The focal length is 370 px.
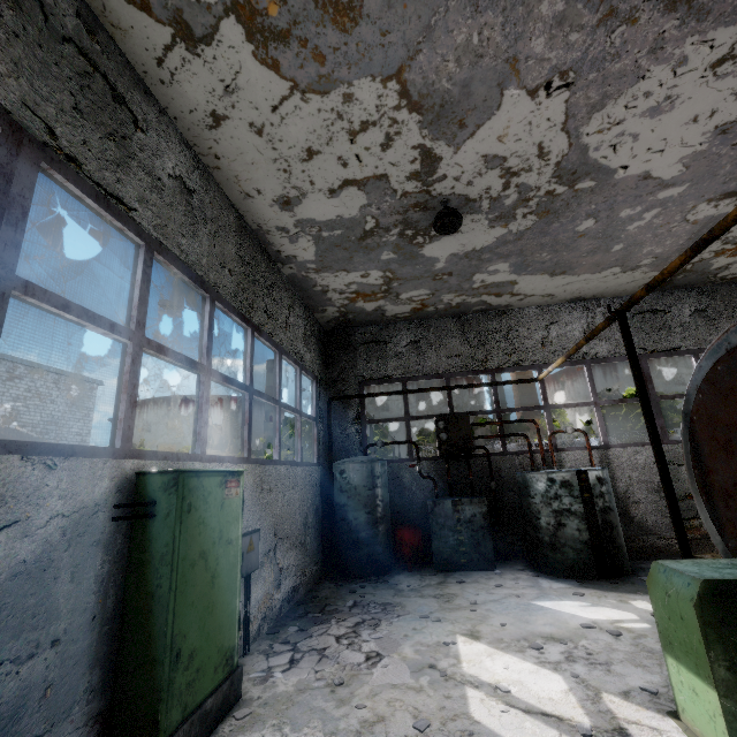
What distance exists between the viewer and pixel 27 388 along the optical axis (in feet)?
82.7

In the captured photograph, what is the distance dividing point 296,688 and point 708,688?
3.97 metres

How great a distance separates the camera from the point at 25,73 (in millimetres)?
2916

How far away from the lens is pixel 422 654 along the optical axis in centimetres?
487

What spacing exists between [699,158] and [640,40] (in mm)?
2849

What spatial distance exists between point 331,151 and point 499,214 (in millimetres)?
3431

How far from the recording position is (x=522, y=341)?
429 inches

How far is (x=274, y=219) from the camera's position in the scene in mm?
6742

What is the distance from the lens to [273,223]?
270 inches

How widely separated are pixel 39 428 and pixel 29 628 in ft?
102

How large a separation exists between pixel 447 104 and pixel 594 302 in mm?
8423

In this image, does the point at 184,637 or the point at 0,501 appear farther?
the point at 184,637

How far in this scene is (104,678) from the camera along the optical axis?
3.06m

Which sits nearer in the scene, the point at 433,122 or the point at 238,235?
the point at 433,122

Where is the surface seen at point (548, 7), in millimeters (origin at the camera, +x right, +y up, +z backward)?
(1890, 3787, -3865)

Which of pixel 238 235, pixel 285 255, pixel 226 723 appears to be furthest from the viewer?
pixel 285 255

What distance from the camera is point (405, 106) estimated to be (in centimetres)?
482

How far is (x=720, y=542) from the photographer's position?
465cm

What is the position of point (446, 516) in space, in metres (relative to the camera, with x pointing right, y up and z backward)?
(1.91, -3.63, -9.03)

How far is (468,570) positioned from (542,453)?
3574 mm

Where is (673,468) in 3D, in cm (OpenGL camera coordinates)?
(781, -255, -945)

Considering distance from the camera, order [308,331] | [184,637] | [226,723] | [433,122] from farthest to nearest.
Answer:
[308,331] → [433,122] → [226,723] → [184,637]

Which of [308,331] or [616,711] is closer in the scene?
[616,711]
